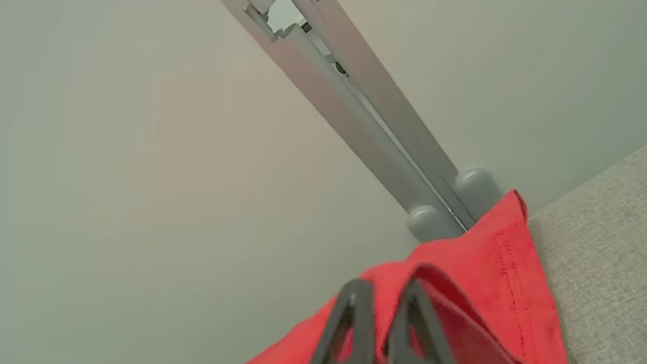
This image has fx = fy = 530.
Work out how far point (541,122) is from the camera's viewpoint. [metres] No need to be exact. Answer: 0.54 m
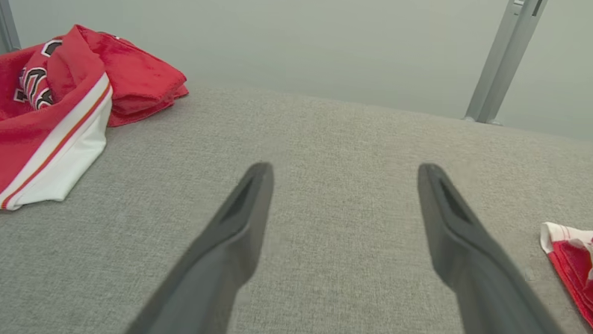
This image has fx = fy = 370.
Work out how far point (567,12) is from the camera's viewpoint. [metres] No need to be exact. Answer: 0.63 m
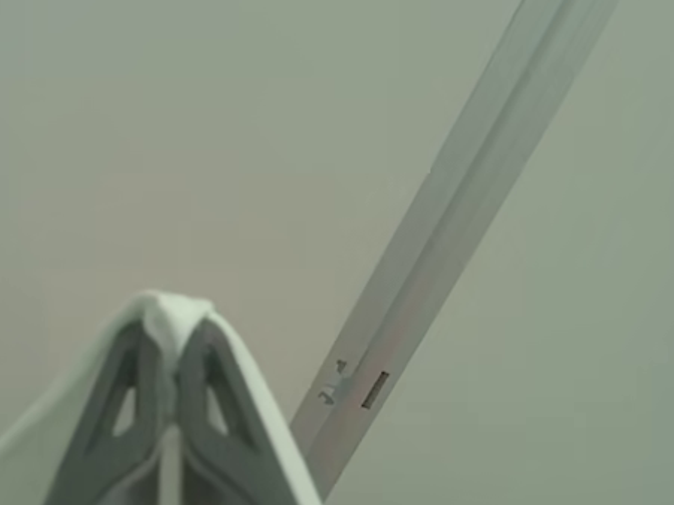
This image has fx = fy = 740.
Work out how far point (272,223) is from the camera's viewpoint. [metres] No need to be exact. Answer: 0.53 m
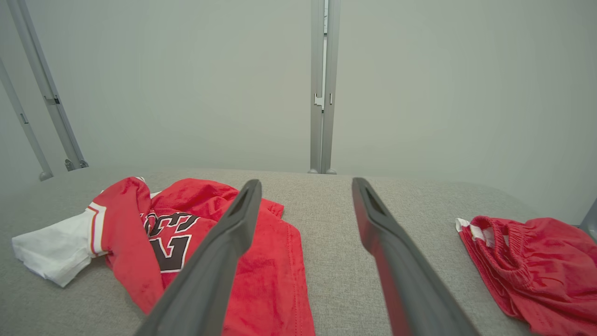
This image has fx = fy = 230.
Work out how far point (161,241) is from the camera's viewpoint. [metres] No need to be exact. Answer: 0.28 m
